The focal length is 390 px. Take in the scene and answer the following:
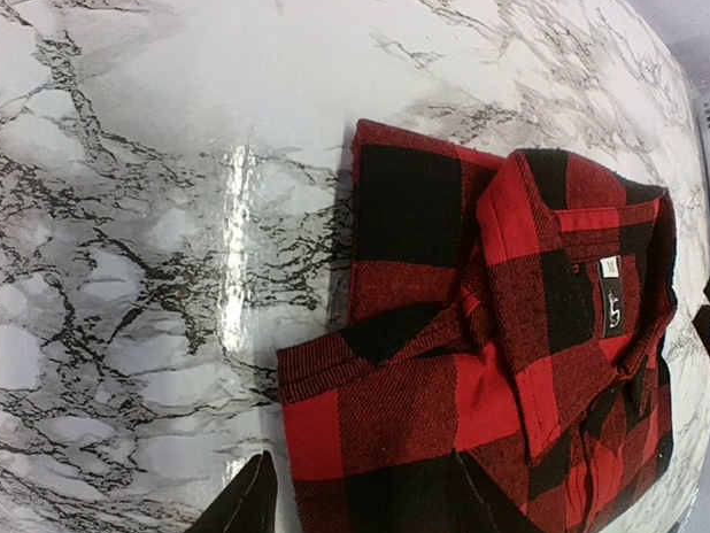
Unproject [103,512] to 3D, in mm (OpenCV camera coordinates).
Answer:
(-87, 84, 95)

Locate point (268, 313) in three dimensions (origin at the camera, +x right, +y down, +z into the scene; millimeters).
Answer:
(-28, 15, 124)

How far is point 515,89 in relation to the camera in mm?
179

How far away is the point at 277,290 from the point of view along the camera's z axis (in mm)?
125

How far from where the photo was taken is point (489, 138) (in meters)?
0.169

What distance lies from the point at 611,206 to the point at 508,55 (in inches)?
3.87

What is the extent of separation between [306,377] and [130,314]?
0.057m

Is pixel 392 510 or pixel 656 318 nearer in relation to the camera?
pixel 392 510

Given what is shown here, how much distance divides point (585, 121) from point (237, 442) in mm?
262

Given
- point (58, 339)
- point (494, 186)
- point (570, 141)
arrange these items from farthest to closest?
point (570, 141)
point (494, 186)
point (58, 339)

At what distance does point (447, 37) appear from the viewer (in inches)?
6.28

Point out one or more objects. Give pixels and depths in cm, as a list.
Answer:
- cloth (488, 333): 12.2 cm

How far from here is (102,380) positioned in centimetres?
10.0

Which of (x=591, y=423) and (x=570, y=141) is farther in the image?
(x=570, y=141)

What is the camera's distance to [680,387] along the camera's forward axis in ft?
1.013

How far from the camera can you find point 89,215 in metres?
0.099

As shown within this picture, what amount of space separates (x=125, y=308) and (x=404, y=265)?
88 mm

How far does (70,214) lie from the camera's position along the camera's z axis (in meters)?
0.096
